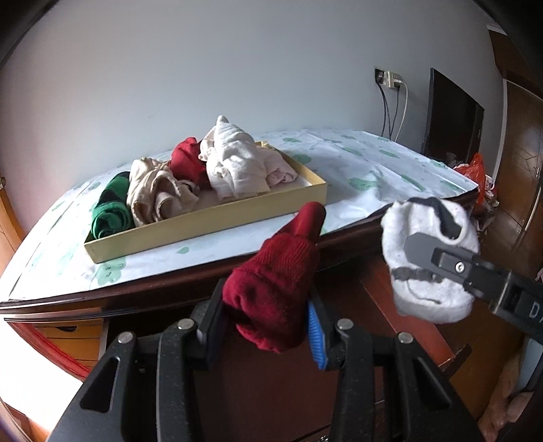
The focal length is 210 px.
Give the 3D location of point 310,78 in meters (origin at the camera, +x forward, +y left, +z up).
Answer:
(0.571, -0.156, 0.539)

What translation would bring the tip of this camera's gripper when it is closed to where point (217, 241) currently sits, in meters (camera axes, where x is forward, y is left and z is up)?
(0.074, 0.049, 0.026)

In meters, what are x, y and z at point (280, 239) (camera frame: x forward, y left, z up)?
(0.109, -0.008, -0.003)

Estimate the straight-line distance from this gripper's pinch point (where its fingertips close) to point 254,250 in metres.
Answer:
0.062

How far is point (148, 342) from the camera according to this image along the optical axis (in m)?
0.066

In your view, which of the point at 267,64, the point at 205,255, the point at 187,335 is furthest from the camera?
the point at 267,64

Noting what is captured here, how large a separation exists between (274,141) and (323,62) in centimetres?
40.0

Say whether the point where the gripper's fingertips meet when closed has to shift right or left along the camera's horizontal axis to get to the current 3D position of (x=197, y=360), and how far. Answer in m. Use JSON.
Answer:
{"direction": "left", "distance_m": 0.025}

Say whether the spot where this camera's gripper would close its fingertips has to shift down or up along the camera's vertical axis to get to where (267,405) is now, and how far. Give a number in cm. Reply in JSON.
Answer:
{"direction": "down", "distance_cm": 14.4}

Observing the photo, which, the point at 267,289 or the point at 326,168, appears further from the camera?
the point at 326,168

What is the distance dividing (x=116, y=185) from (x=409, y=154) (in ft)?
2.157

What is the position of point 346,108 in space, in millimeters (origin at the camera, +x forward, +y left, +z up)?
(660, -311, 479)

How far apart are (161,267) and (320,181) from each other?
0.672ft

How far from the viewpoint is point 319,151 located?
0.438 metres

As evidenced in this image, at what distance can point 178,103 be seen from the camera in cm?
52.5

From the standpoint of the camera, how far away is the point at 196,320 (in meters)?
0.079

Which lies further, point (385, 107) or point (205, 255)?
point (385, 107)

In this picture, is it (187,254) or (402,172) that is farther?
(402,172)

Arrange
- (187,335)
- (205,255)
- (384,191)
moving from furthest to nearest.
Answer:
(384,191), (205,255), (187,335)

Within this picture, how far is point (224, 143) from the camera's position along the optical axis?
23.6cm

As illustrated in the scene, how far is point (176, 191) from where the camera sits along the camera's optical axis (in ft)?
0.632

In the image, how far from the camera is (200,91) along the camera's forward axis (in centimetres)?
52.2

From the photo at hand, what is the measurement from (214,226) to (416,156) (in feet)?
1.829

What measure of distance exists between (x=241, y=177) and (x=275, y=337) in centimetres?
18.9

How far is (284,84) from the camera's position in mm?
571

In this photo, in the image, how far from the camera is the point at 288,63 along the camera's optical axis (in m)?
0.524

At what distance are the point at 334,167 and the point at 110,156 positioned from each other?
715mm
